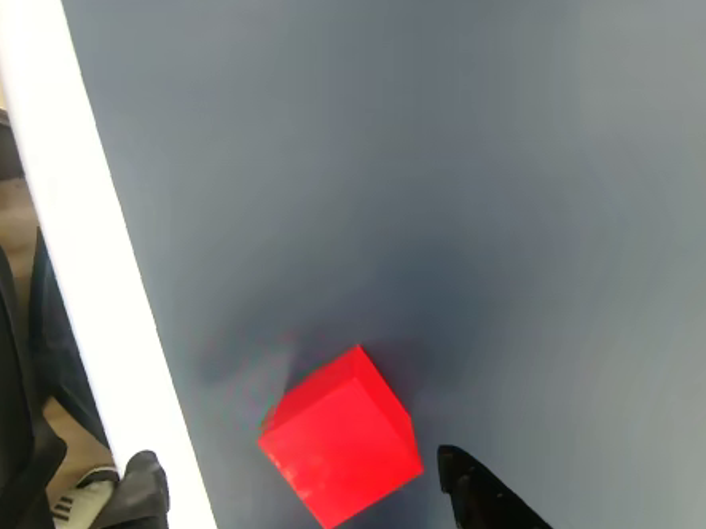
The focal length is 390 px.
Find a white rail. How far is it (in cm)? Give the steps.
Pixel: (88, 239)
Edge pixels: (61, 291), (137, 268)
Size in the image = sqrt((137 - 61)^2 + (291 - 268)^2) = 79 px
True size ≈ 3.1 cm
Depth = focal length * true size / size in the image = 390 * 3.1 / 79 = 15.3 cm
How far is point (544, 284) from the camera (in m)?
0.15
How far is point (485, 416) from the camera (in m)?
0.16
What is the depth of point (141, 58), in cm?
13.5
